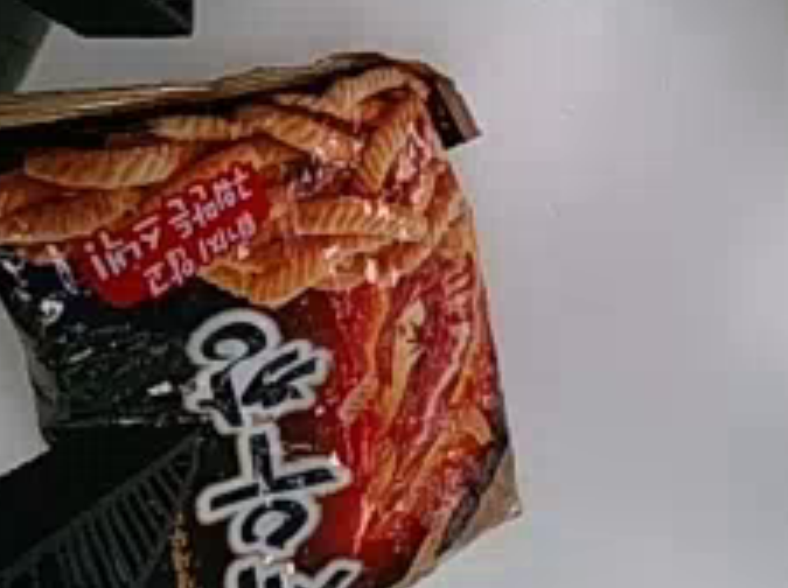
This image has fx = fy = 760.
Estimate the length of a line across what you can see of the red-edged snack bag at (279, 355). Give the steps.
Actual span ≈ 14.9 cm
Edges: (38, 382), (487, 332)
Span in the image = √((487 − 38)² + (382 − 332)²) = 452 px
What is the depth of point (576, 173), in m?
0.367
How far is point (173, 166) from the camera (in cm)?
19.9
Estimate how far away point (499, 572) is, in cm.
36.8
